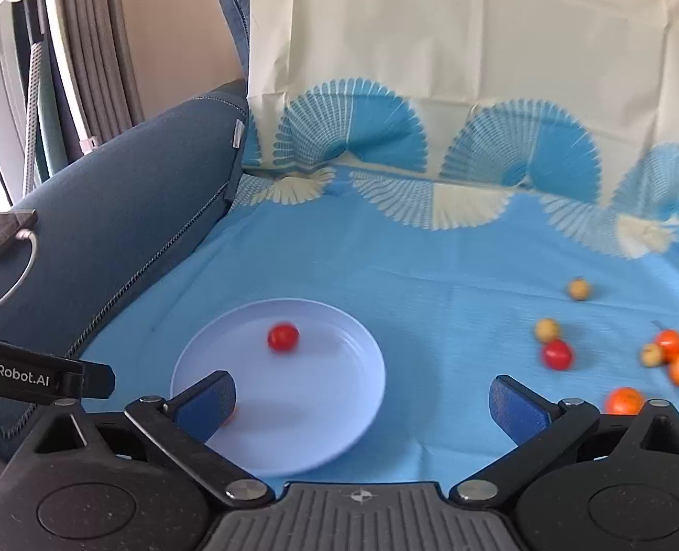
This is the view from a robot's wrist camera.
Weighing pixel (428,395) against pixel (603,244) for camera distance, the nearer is pixel (428,395).
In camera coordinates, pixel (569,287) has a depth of 41 cm.
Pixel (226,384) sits 12 cm from the camera.
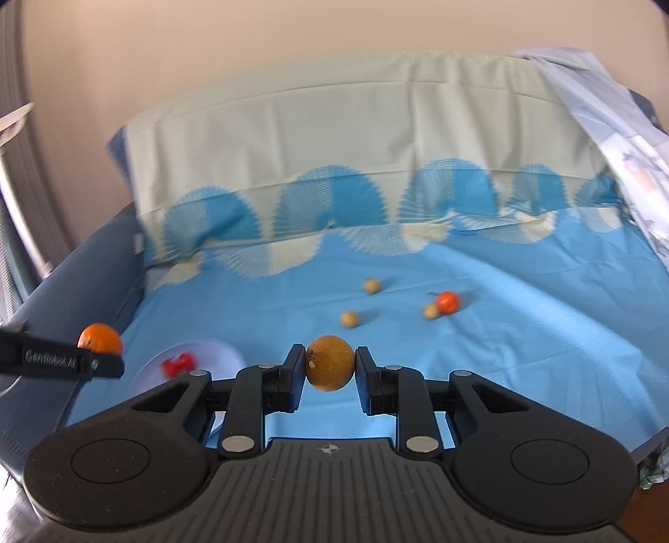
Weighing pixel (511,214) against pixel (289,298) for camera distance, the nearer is pixel (289,298).
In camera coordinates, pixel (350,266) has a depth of 63 cm.
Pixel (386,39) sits 61 cm from the camera.
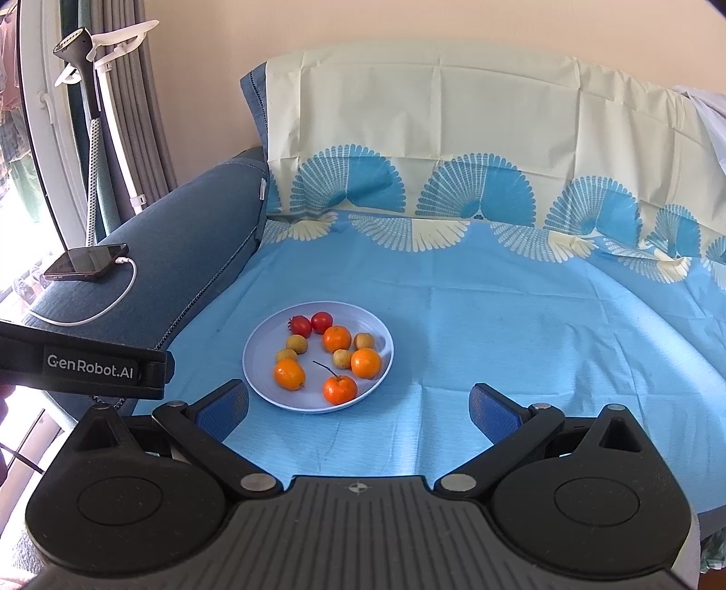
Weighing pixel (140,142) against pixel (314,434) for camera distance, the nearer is pixel (314,434).
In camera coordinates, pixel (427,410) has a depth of 37 cm.
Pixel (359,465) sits 33 cm from the camera.
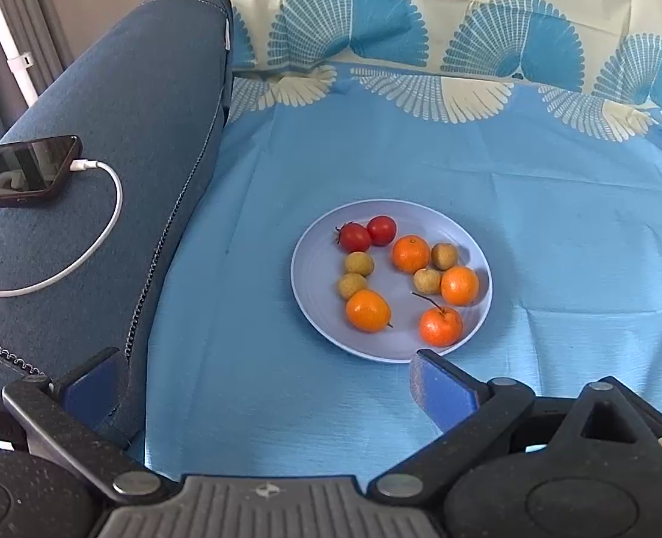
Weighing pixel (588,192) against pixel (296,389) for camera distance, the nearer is pixel (296,389).
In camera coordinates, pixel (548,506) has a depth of 6 cm.
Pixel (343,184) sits 53 cm from the camera.
